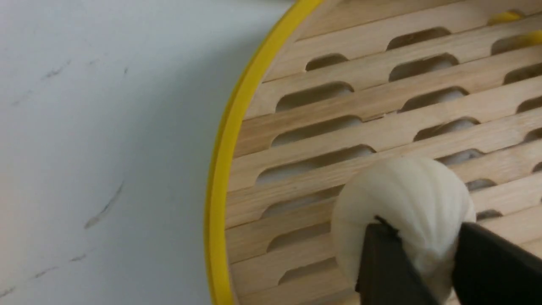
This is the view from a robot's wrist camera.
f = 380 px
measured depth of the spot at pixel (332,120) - 16 cm.
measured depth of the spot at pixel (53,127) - 18 cm.
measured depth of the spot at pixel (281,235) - 16 cm.
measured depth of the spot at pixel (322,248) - 15 cm.
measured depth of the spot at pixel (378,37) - 17 cm.
